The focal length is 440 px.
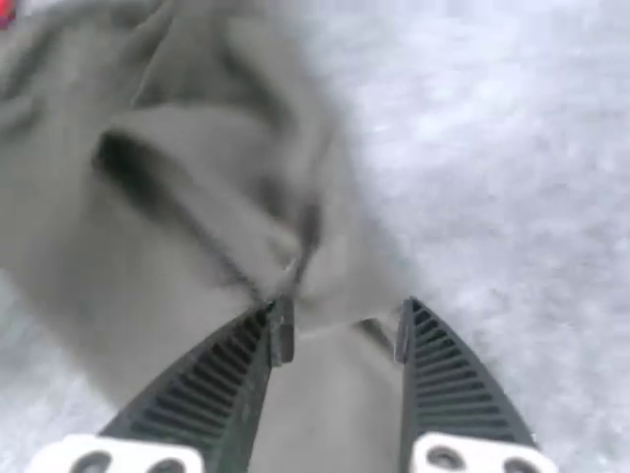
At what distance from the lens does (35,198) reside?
0.17 meters

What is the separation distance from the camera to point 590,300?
0.20 meters

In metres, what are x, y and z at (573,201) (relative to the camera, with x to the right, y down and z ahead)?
(0.103, -0.015, 0.185)

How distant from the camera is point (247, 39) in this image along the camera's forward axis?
0.16 m

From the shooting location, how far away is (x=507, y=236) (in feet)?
0.62

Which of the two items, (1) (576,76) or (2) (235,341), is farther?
(1) (576,76)

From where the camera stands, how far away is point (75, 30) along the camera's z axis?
0.16m

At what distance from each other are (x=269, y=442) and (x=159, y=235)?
0.11 m

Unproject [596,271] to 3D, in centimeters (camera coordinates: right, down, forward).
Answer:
(12.0, 1.5, 19.6)

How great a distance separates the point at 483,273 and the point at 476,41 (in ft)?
0.31

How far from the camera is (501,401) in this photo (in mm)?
88

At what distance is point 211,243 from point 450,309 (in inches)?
4.29

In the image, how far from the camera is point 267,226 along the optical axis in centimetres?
18.1

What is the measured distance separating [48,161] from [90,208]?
23 mm

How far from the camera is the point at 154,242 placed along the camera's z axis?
18.1 cm

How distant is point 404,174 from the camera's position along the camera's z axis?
0.597ft

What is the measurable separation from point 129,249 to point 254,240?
52mm

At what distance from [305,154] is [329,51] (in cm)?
3.8

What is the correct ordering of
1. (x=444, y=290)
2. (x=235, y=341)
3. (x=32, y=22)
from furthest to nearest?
(x=444, y=290) > (x=32, y=22) > (x=235, y=341)

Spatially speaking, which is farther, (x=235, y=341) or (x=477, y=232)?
(x=477, y=232)

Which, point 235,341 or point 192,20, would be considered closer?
point 235,341

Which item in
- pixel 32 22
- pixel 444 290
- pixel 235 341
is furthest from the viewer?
pixel 444 290

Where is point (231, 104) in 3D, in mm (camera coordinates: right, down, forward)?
(-35, -51, 170)
